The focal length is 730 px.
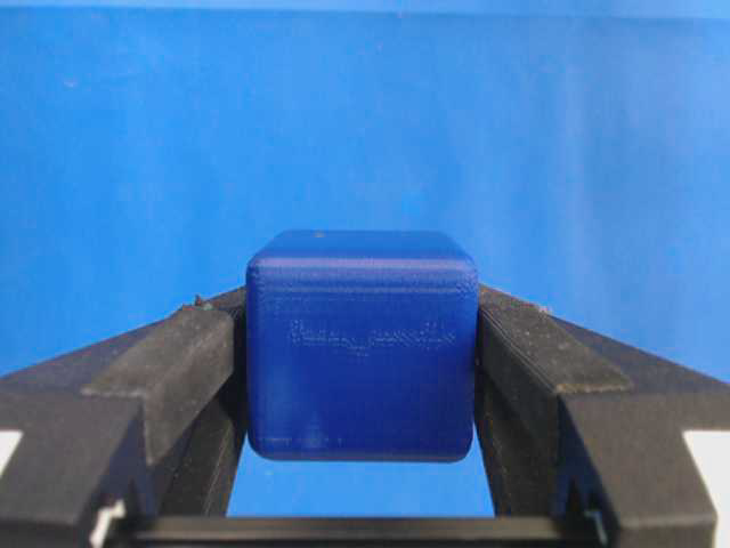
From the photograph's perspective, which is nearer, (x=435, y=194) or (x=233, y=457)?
(x=233, y=457)

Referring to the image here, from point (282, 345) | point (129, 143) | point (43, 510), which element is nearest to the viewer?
point (43, 510)

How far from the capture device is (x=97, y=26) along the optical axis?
1.177 feet

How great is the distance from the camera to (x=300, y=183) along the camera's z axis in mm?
364

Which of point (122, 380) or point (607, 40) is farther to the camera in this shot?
point (607, 40)

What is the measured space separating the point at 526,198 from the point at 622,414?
0.288 m

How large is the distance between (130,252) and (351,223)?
11.2 centimetres

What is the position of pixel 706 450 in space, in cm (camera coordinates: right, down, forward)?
(4.3, 2.2, 8.7)

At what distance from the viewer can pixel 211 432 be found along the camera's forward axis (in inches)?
5.30

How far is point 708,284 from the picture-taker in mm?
370

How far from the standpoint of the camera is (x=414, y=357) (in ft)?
0.432

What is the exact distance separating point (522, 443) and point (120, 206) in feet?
0.927

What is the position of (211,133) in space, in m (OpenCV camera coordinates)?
(-0.070, -0.068, 0.362)

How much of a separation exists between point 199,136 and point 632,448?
309 mm

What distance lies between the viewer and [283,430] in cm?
13.3

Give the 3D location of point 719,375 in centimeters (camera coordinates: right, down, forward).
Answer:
(18.9, 5.5, 37.2)

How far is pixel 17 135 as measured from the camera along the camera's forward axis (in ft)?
1.181

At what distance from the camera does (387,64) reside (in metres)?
0.363

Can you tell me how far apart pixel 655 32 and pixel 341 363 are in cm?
31.1

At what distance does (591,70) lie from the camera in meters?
0.364

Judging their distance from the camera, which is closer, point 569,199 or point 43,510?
point 43,510

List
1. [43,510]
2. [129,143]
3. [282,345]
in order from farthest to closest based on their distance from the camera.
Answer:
[129,143] > [282,345] > [43,510]

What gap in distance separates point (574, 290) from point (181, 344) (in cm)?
28.9
